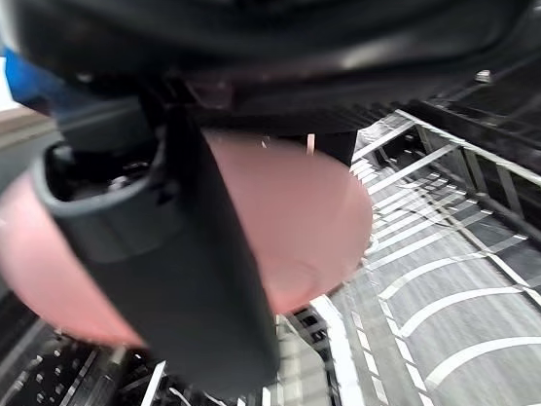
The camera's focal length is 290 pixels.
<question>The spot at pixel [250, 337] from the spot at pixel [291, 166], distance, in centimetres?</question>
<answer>approx 4.7 cm</answer>
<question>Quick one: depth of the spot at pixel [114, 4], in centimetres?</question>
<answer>3.9 cm or so.</answer>
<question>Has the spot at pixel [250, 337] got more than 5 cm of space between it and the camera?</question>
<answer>yes</answer>
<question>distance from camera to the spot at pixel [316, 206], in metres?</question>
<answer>That's 0.088 m.</answer>
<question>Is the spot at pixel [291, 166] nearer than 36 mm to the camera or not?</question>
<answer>no</answer>
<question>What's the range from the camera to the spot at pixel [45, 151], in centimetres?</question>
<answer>Somewhere near 5.1 cm.</answer>
